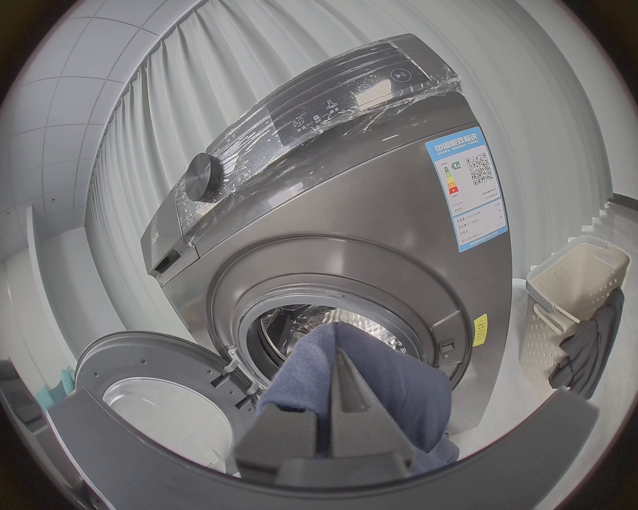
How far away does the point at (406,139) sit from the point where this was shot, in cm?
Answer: 12.5
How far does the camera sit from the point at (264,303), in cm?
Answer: 22.9
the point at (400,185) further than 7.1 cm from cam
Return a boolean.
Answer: true
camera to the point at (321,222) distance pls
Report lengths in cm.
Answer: 17.1
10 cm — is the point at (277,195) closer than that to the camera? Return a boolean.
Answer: false
